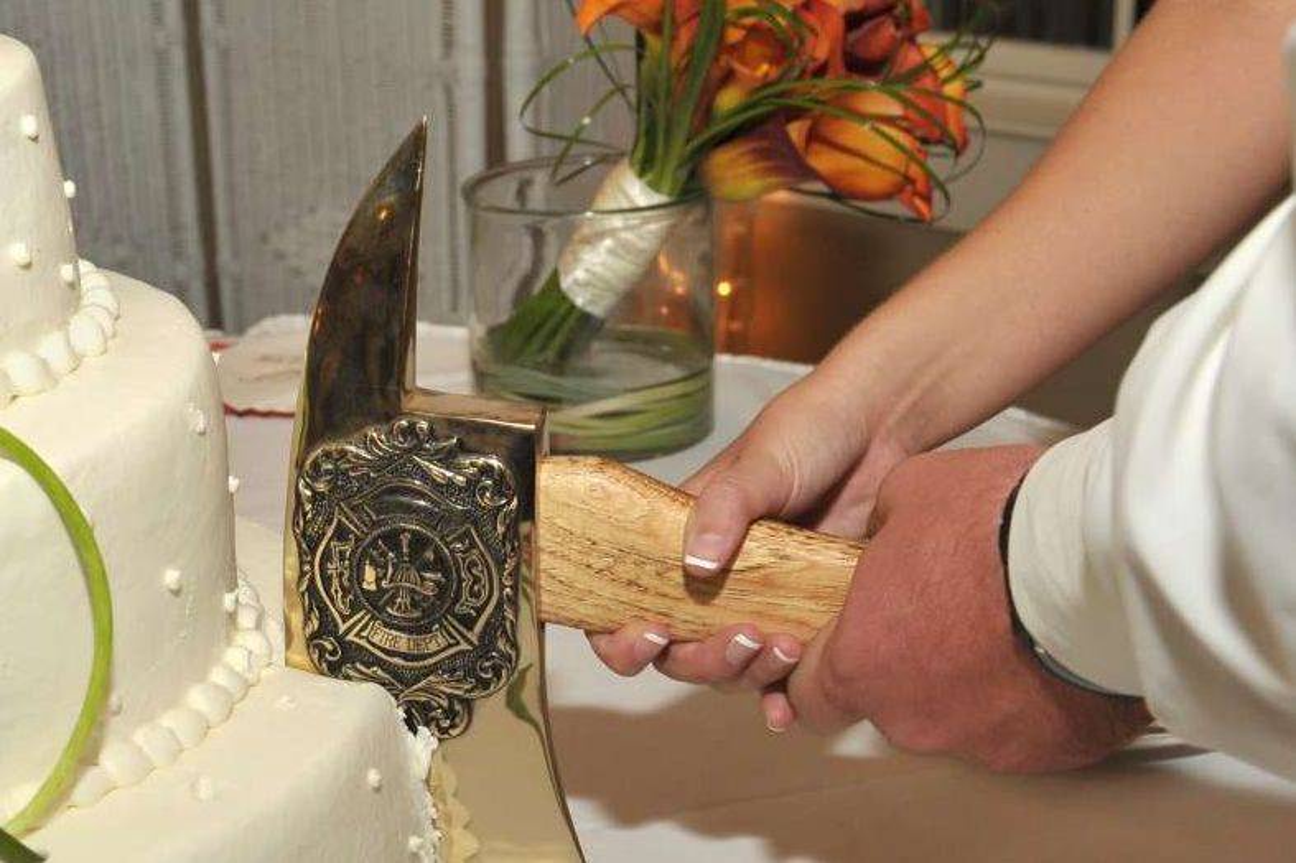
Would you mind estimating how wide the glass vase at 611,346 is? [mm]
From the image, the width of the glass vase at 611,346 is estimated at 133 mm.

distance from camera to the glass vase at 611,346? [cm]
In this image, the depth of the glass vase at 611,346 is roughly 138.3 cm.

